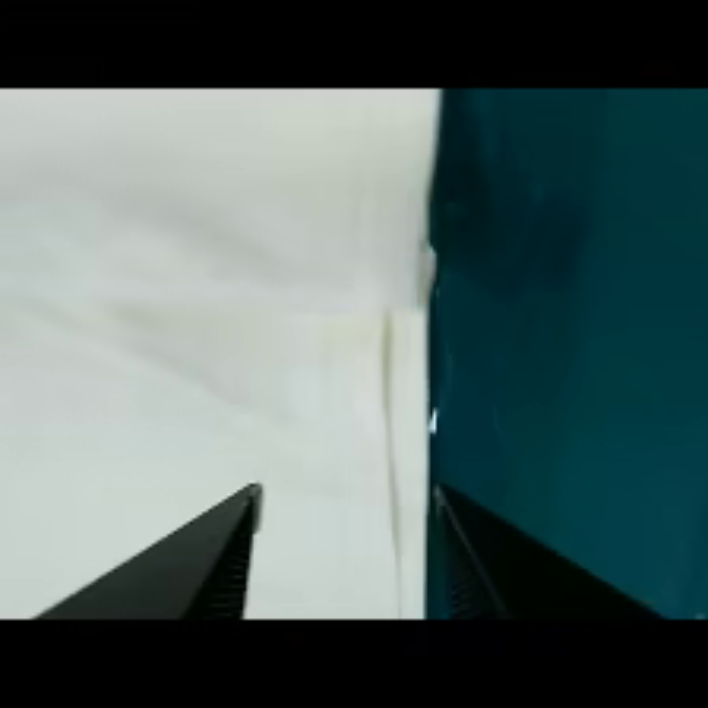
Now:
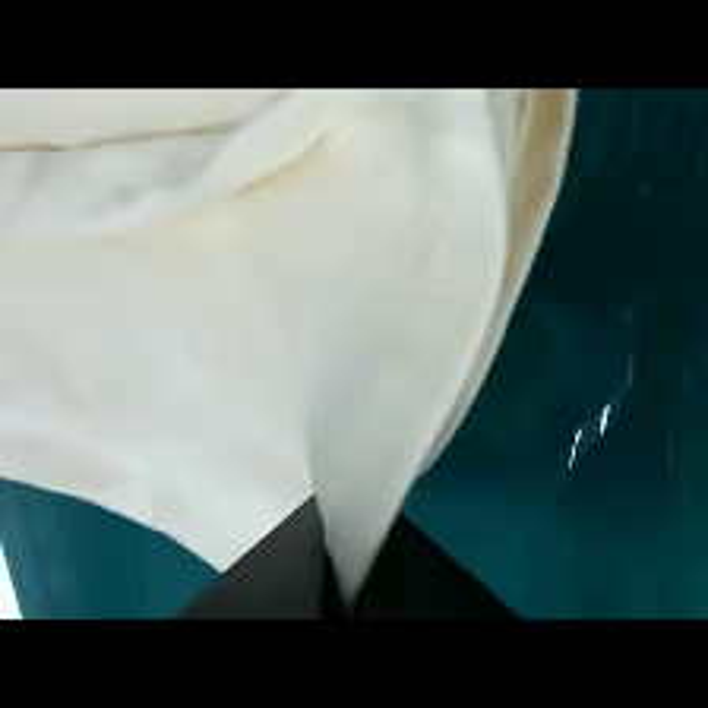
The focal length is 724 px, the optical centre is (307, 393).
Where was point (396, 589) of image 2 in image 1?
on the gripper
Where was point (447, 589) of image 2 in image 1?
on the gripper
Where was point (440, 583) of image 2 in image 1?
on the gripper
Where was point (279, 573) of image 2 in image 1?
on the gripper
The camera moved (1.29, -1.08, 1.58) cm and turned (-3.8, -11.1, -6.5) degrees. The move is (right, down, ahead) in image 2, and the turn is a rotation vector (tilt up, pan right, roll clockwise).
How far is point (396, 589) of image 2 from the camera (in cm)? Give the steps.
Same point in image 1: it moves with the camera, so can't triangulate
Estimated depth ≈ 11.4 cm
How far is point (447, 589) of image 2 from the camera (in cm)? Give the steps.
Same point in image 1: it moves with the camera, so can't triangulate
Estimated depth ≈ 11.2 cm
